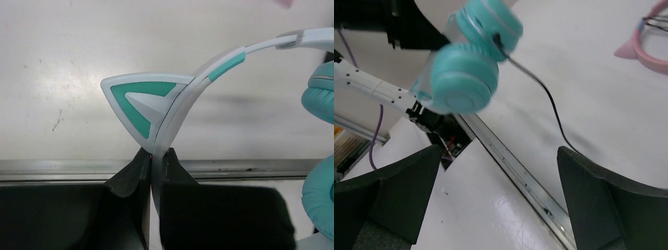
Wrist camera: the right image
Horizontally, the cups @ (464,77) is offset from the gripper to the left.
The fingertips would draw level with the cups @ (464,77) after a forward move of 0.092 m.
